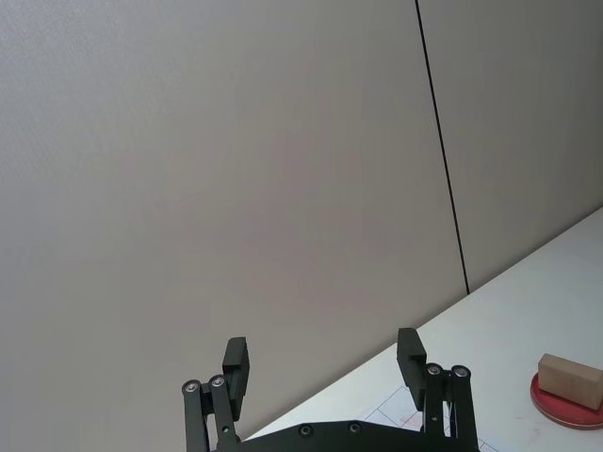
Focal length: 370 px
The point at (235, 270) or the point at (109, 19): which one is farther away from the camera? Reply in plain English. Checking the point at (235, 270) against the point at (109, 19), the farther from the camera turns out to be the point at (235, 270).
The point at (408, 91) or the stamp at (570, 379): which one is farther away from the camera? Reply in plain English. Checking the point at (408, 91) against the stamp at (570, 379), the farther from the camera turns out to be the point at (408, 91).
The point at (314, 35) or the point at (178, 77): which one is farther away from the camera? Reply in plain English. Checking the point at (314, 35) against the point at (178, 77), the farther from the camera turns out to be the point at (314, 35).
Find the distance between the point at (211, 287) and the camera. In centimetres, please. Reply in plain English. Looking through the camera, the point at (211, 287) is about 35.3 cm away.
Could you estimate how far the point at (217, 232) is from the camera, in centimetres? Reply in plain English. The photo places the point at (217, 232) at a depth of 34.8 cm.
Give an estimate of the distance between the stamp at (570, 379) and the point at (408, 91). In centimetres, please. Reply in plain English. The segment joining the stamp at (570, 379) and the point at (408, 91) has a length of 32.2 cm.
